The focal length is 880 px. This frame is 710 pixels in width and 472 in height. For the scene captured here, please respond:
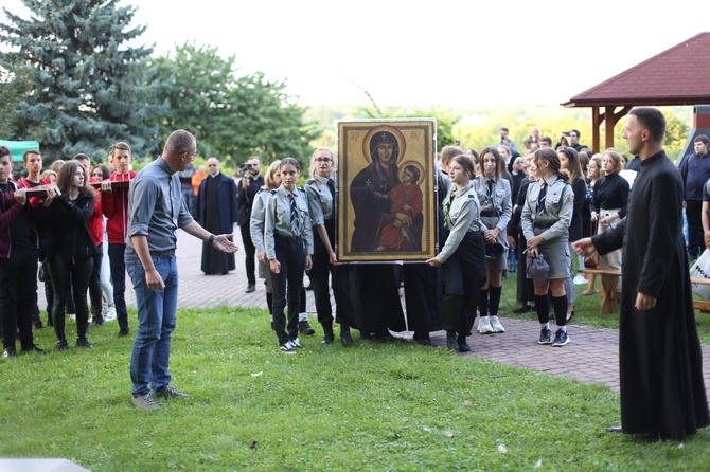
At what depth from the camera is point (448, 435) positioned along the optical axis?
6.30m

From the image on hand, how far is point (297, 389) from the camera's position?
7613 mm

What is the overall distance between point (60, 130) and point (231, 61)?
19.7 meters

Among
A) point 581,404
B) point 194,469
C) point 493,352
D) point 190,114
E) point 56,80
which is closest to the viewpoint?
point 194,469

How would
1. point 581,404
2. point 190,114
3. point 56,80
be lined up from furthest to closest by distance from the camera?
point 190,114 > point 56,80 > point 581,404

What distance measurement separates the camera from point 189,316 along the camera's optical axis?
11.9 meters

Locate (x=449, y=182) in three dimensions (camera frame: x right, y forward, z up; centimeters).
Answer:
(108, 995, 61)

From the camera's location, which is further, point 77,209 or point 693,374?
point 77,209

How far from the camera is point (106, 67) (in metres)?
37.3

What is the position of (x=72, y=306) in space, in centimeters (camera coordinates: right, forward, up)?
(-385, 1194, -96)

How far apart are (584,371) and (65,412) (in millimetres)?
4713

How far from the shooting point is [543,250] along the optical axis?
957 cm

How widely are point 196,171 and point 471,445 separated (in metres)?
32.0

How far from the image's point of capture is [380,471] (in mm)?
5598

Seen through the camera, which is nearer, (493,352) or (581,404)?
(581,404)

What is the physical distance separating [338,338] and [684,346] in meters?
4.94

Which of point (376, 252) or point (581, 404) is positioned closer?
point (581, 404)

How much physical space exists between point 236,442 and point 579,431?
97.1 inches

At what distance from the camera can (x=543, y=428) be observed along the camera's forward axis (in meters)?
6.43

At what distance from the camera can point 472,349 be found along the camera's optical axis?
9477 mm

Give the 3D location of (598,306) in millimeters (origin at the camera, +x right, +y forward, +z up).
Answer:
(3399, 12234, -985)

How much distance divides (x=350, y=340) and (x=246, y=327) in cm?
187

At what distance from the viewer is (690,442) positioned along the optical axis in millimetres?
5926
